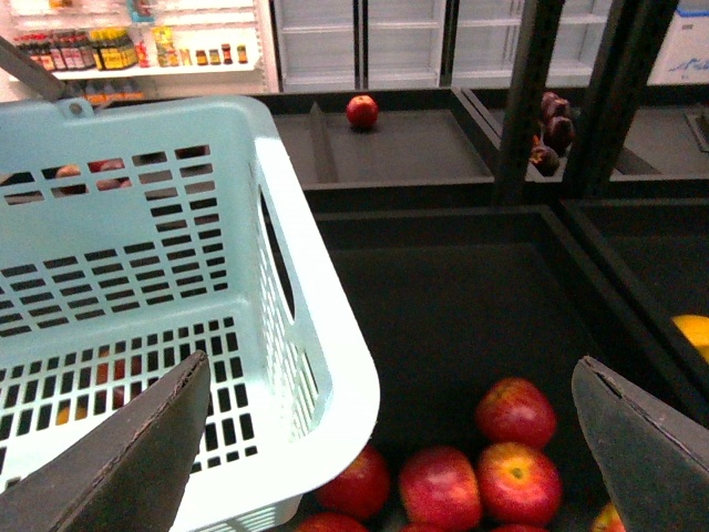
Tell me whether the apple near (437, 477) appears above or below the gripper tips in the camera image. Below.
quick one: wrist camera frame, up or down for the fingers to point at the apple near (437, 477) Down.
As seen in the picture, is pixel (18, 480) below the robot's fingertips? Yes.
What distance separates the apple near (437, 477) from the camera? ~39.7 centimeters.
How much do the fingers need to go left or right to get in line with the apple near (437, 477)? 6.6 centimeters to the right.
